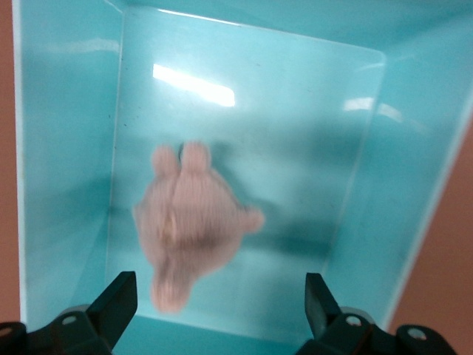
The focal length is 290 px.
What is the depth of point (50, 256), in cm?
20.6
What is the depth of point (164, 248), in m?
0.21
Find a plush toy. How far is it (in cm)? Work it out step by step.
Position in the image: (192, 221)
Edge pixels: (146, 192), (220, 266)
Size in the image = √((220 - 146)² + (266 - 192)²) = 105 px
Physical size ≈ 8.1 cm
Depth = focal length × physical size / size in the image = 290 × 8.1 / 105 = 22.4 cm
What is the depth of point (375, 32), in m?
0.20
